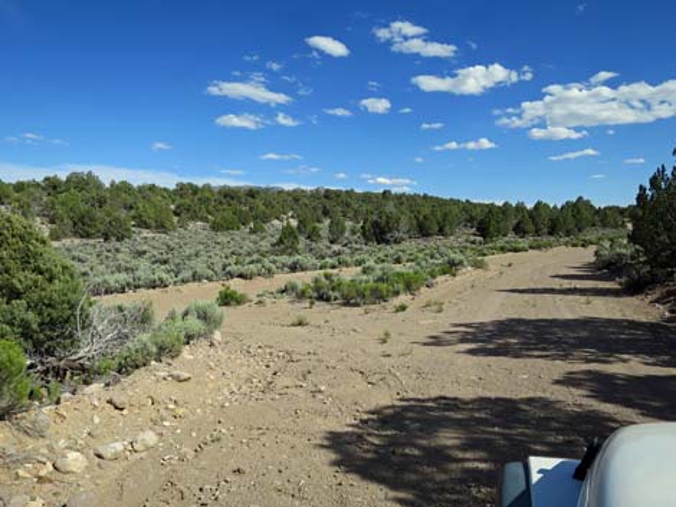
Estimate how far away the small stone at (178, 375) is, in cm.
751.6
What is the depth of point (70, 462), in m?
5.090
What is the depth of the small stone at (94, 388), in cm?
677.3
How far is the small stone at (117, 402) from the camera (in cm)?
637.1
